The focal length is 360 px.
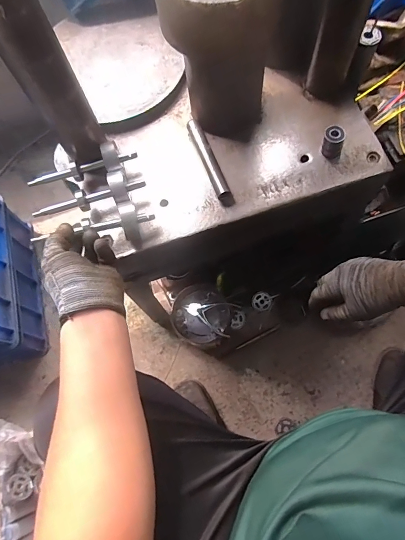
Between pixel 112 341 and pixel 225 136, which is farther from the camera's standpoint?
pixel 225 136

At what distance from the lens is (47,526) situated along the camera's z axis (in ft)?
1.037

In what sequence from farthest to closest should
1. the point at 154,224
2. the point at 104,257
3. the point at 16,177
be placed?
1. the point at 16,177
2. the point at 154,224
3. the point at 104,257

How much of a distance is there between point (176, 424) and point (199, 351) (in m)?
0.447

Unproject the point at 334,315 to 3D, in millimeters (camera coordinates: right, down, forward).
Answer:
(195, 67, 527)

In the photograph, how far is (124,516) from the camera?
332mm

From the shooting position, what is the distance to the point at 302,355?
868 millimetres

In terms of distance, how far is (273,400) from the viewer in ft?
2.769

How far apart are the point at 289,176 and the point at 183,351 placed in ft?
1.723

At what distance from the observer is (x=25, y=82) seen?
1.393 ft

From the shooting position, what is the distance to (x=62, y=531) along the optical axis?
0.312 meters

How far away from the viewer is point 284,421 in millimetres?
827

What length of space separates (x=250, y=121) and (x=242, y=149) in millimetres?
44

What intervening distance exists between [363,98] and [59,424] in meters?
0.757

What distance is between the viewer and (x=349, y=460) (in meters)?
0.349

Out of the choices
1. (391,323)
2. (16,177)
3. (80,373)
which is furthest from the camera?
(16,177)

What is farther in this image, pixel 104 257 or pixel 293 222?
pixel 293 222

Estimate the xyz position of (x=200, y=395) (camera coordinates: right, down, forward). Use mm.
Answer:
(-2, 286, 820)

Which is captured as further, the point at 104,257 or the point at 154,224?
the point at 154,224

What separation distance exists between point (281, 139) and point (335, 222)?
0.411m

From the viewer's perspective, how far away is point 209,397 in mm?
854

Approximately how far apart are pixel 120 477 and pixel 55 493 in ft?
0.185

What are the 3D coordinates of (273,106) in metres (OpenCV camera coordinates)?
(0.117, -0.266, 0.583)
